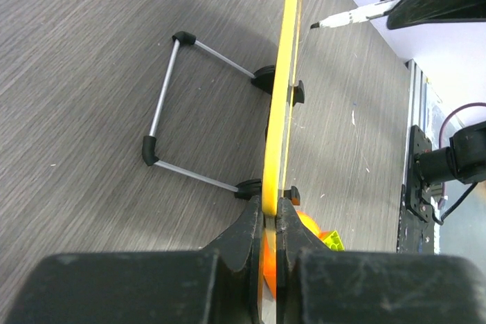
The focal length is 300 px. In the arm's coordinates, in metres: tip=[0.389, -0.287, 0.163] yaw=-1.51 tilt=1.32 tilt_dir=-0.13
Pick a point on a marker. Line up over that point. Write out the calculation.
Marker: pixel (358, 14)
Spot straight below the gripper: (171, 239)
Gap right in the image ≈ 0.053 m
Gap up in the image ≈ 0.137 m
Image right, in the arm's axes = (cos(yaw), sin(yaw)) = (cos(-1.51), sin(-1.51)) = (0.061, -0.998)
Image up, in the arm's axes = (-sin(yaw), cos(yaw)) = (0.998, 0.061)
Move = gap right · image right + gap up · image up = 0.053 · (0.061, -0.998) + 0.137 · (0.998, 0.061) = (0.140, -0.045) m
New position = tip + move = (0.389, -0.287) + (0.140, -0.045) = (0.529, -0.332) m
Distance to move = √(0.140² + (-0.045)²) = 0.147 m
Lined up already (within 0.02 m)? 0.147 ≥ 0.02, so no
